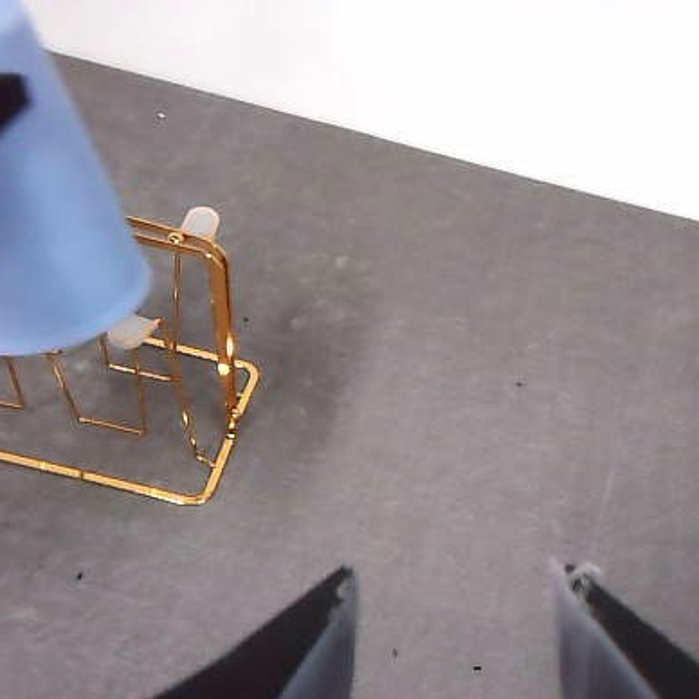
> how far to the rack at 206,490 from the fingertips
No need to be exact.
436 mm
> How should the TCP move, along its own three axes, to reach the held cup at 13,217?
Left by 121 mm; up by 47 mm; forward by 108 mm
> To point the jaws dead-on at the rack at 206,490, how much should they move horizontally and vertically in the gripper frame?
Left by 172 mm; down by 158 mm
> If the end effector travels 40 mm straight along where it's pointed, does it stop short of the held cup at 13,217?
Yep
